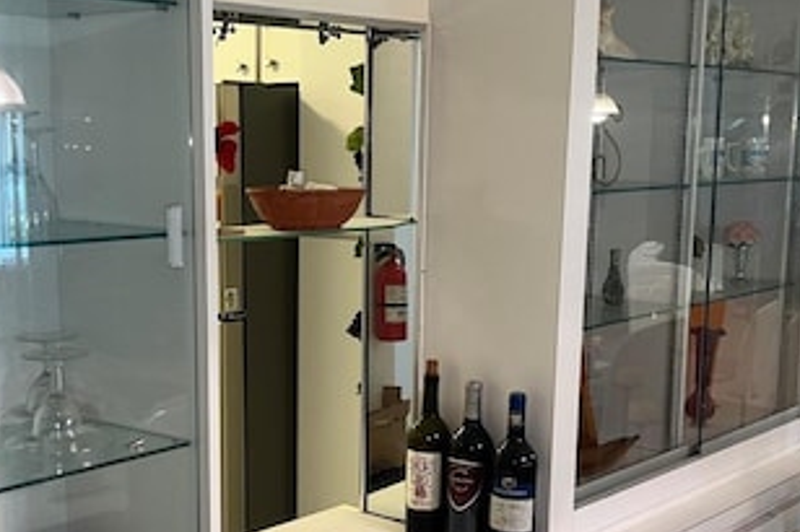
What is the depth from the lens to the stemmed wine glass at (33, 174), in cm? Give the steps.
Edges: (22, 110), (42, 238)
Real size parallel to the image plane: about 17.7 cm
Size in the image = sqrt((42 - 22)^2 + (238 - 110)^2) = 130 px
Focal length: about 1180 px
Depth = focal length * real size / size in the image = 1180 * 17.7 / 130 = 160.7 cm
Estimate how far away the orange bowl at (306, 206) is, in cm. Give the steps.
Edges: (249, 199), (363, 199)
Real size parallel to the image plane: about 21.3 cm
Size in the image = 363 - 249 = 114 px
Depth = focal length * real size / size in the image = 1180 * 21.3 / 114 = 220.5 cm
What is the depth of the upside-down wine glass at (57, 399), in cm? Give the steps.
Edges: (47, 336), (67, 469)
Real size parallel to the image plane: about 19.0 cm
Size in the image = sqrt((67 - 47)^2 + (469 - 336)^2) = 134 px
Depth = focal length * real size / size in the image = 1180 * 19.0 / 134 = 167.3 cm
